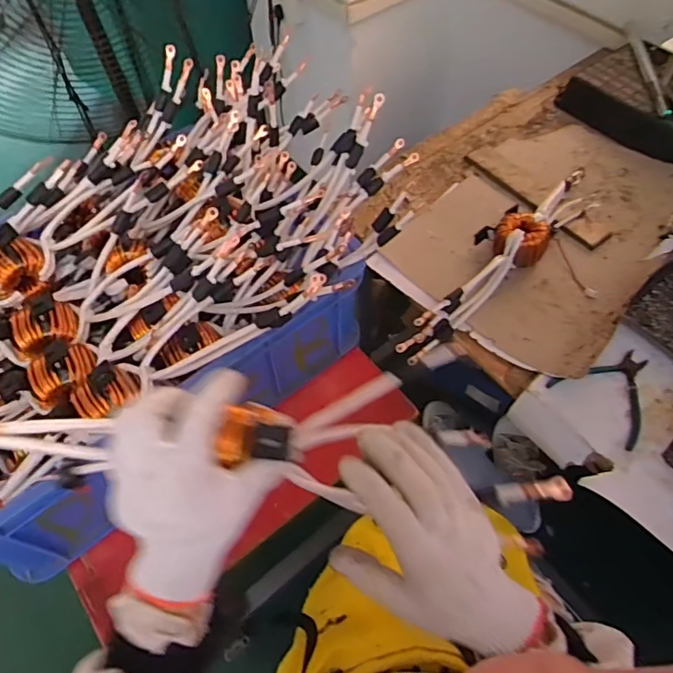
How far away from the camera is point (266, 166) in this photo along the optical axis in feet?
2.507

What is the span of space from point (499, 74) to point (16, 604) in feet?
6.702

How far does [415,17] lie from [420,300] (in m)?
1.159

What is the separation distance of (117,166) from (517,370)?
2.105 feet

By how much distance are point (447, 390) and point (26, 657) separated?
1289mm

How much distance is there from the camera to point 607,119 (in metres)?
1.119

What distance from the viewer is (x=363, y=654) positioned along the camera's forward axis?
50.3 centimetres

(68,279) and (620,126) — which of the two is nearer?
(68,279)

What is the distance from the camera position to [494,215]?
923 mm

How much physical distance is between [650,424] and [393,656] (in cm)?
46.2

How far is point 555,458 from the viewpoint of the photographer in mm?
723

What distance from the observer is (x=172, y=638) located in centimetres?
34.9

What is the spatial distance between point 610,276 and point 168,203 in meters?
0.716

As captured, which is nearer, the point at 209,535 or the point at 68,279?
the point at 209,535

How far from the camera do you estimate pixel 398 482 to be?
14.09 inches

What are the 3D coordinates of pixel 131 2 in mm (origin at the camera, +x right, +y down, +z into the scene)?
(-648, -1056, 1637)

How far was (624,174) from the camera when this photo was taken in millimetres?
1008

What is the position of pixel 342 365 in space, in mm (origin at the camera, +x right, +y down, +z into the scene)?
(11, 48, 859)

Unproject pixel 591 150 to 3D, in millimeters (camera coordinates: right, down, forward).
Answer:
(517, -377, 1050)

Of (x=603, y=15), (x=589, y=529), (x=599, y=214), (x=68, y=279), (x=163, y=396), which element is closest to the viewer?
(x=163, y=396)

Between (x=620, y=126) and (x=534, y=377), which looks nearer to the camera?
(x=534, y=377)

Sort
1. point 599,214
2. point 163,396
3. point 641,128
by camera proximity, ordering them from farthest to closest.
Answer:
point 641,128
point 599,214
point 163,396

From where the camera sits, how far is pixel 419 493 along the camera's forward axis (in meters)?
0.357
